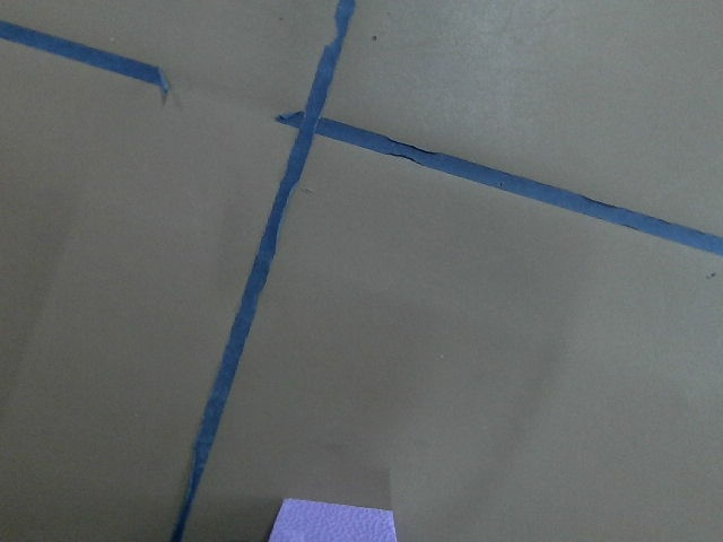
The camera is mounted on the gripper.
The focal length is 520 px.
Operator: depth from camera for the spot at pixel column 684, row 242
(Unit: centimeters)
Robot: ~29.5 centimetres.
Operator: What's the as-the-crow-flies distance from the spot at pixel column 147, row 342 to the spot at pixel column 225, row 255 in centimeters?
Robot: ~6.5 centimetres.
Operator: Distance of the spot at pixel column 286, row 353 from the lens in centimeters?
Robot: ~29.2 centimetres.
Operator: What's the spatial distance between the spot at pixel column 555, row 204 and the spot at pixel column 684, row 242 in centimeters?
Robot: ~7.6 centimetres.
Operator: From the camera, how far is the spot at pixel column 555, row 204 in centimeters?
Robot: ~29.5 centimetres.
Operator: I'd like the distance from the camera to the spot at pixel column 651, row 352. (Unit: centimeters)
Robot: ~29.3 centimetres.
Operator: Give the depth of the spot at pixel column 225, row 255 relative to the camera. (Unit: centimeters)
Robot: ~29.4 centimetres.
